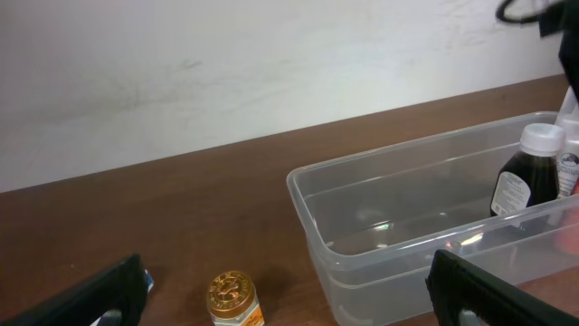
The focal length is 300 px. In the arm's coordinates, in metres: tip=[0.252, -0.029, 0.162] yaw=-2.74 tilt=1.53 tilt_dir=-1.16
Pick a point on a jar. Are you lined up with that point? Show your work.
Jar: pixel (233, 308)
Going straight down, the gripper lands: below the picture
Error right in the picture: about -0.059 m
Error up in the picture: about 0.077 m
Picture right, in the arm's axes = (cos(yaw), sin(yaw)) = (cos(-2.74), sin(-2.74)) = (-0.920, -0.391)
Picture up, in the arm's axes = (-sin(yaw), cos(yaw)) = (0.391, -0.920)
Move = error right * picture right + error up * picture up = -0.059 * (-0.920, -0.391) + 0.077 * (0.391, -0.920) = (0.084, -0.048) m
New position = tip + move = (0.252, -0.029) + (0.084, -0.048) = (0.336, -0.077) m
Length of the move = sqrt(0.084^2 + (-0.048)^2) = 0.097 m
Lined up (within 0.02 m)? 0.097 >= 0.02, so no
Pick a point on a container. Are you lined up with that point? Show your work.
Container: pixel (393, 200)
Going straight down, the gripper lands: below the picture
Error right in the picture: about 0.102 m
Error up in the picture: about 0.210 m
Picture right, in the arm's axes = (cos(yaw), sin(yaw)) = (cos(-2.74), sin(-2.74)) = (-0.920, -0.391)
Picture up, in the arm's axes = (-sin(yaw), cos(yaw)) = (0.391, -0.920)
Move = error right * picture right + error up * picture up = 0.102 * (-0.920, -0.391) + 0.210 * (0.391, -0.920) = (-0.012, -0.233) m
New position = tip + move = (0.252, -0.029) + (-0.012, -0.233) = (0.240, -0.262) m
Length of the move = sqrt((-0.012)^2 + (-0.233)^2) = 0.233 m
Lined up (within 0.02 m)? 0.233 >= 0.02, so no
